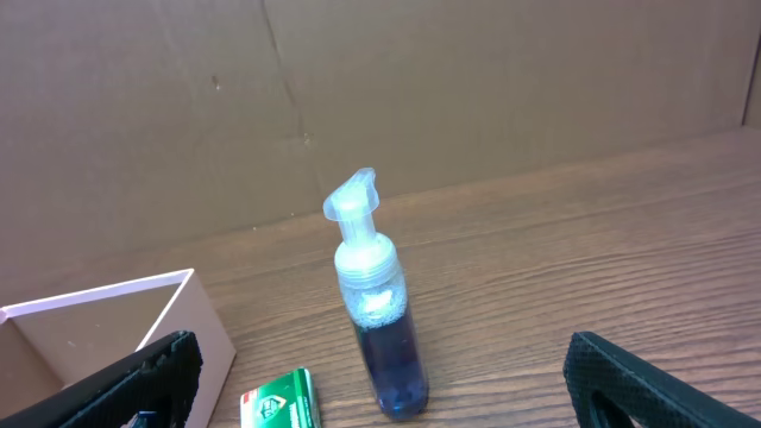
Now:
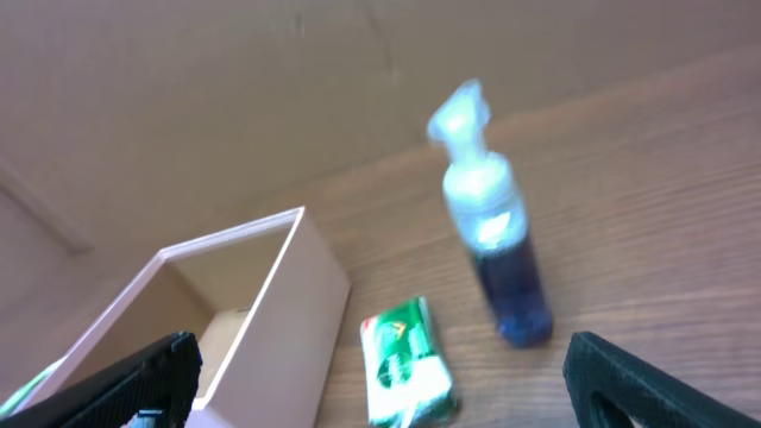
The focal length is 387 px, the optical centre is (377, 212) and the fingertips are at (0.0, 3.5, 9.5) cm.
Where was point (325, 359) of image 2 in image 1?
out of view
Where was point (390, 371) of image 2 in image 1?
out of view
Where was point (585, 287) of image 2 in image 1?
[458, 360]
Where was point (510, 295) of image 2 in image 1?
[390, 368]
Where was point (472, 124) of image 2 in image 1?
[363, 208]
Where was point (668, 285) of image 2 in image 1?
[523, 360]
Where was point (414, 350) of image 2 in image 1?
[294, 425]
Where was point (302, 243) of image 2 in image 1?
[185, 307]
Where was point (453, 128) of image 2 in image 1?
[346, 211]
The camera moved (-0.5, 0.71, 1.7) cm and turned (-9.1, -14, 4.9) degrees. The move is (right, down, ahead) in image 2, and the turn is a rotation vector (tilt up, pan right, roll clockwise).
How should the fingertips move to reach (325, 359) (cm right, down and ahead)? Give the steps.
In image 1: out of view, so can't triangulate
Depth by eye: about 31.6 cm
Right of the camera = (x - centre x) * depth / focal length = (325 - 377) * 31.6 / 387 = -4.2 cm
Down from the camera = (y - centre y) * depth / focal length = (359 - 212) * 31.6 / 387 = 12.0 cm
From the fingertips = (right, down, depth) - fingertips = (-4.2, 12.0, 31.6) - (0.0, 3.5, 9.5) = (-4.2, 8.5, 22.1) cm
If I closed now, would that point be between the fingertips? no
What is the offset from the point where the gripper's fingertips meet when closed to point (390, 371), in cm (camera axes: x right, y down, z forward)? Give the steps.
In image 1: out of view, so can't triangulate
Depth by eye: about 26.2 cm
Right of the camera = (x - centre x) * depth / focal length = (390 - 377) * 26.2 / 387 = 0.9 cm
Down from the camera = (y - centre y) * depth / focal length = (371 - 212) * 26.2 / 387 = 10.8 cm
From the fingertips = (right, down, depth) - fingertips = (0.9, 10.8, 26.2) - (0.0, 3.5, 9.5) = (0.9, 7.3, 16.7) cm
If I closed now, would that point be between the fingertips? no
